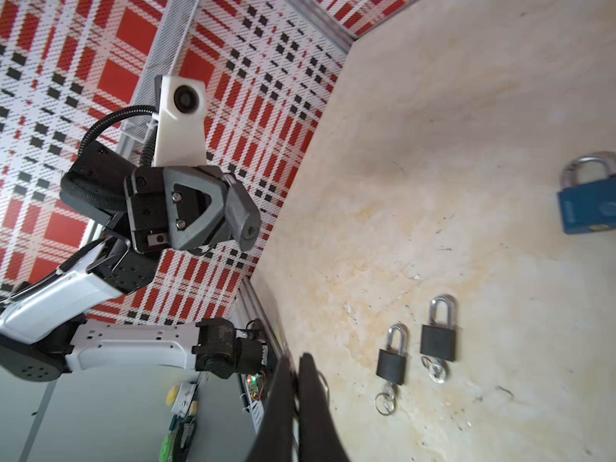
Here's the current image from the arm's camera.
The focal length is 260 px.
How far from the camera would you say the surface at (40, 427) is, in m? I'd say 0.695 m.
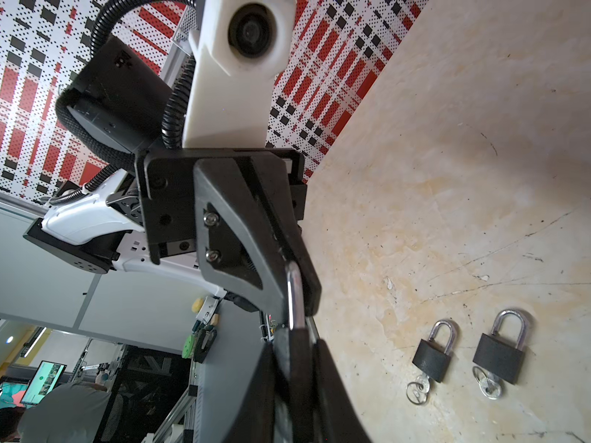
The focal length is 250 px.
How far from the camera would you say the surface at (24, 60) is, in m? I'd say 0.507 m.
